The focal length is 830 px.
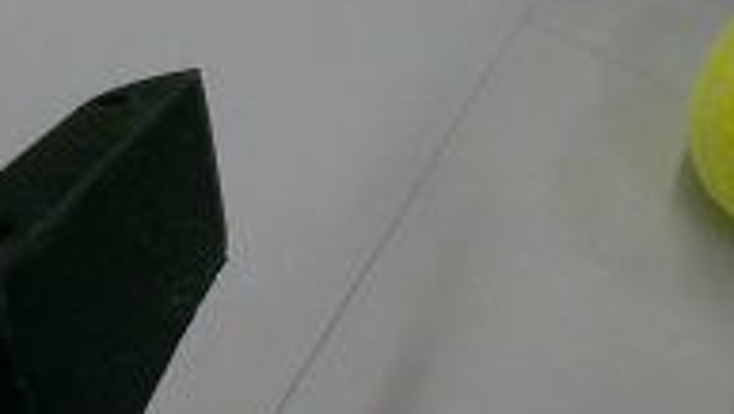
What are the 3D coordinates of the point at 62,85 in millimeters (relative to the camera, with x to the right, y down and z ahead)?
(-73, -30, 218)

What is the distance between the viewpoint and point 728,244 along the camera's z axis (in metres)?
0.205

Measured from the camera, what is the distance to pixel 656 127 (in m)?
0.223

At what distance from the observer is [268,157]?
0.211 meters

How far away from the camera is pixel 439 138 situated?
21.7cm

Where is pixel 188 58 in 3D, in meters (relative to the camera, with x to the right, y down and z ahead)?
(-0.045, -0.039, 0.224)

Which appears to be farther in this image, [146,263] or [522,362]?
[522,362]

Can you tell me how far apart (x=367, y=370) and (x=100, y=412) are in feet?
0.354

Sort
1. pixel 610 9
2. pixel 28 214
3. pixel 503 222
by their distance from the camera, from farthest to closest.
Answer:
pixel 610 9, pixel 503 222, pixel 28 214

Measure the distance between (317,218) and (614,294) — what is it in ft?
0.244

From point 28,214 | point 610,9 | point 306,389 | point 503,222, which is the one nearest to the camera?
point 28,214

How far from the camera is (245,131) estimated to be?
0.702 feet

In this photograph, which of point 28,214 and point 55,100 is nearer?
point 28,214

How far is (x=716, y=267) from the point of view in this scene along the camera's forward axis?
20.2 centimetres

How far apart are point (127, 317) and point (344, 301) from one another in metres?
0.110

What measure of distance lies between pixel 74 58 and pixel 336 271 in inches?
3.47

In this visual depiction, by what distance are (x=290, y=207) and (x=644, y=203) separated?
9.1cm

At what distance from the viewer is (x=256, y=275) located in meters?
0.195

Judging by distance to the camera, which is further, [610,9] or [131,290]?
[610,9]

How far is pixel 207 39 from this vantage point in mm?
228

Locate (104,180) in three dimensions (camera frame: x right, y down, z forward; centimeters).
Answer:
(-2.4, -0.3, 8.1)

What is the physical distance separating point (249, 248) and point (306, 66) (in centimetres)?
5.6

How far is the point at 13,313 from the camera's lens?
2.76 inches
